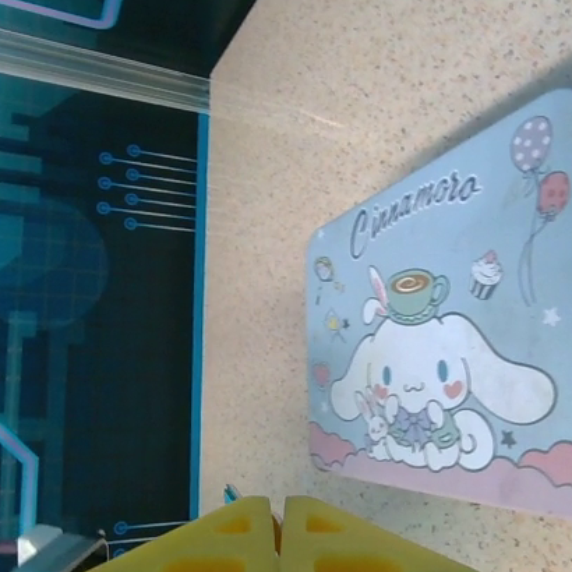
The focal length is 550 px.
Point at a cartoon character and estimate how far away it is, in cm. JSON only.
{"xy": [413, 371], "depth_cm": 21.9}
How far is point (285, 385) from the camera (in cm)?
49.8
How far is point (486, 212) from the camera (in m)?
0.187
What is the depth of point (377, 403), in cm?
23.9
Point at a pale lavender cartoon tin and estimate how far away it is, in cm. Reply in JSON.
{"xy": [512, 315], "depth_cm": 17.5}
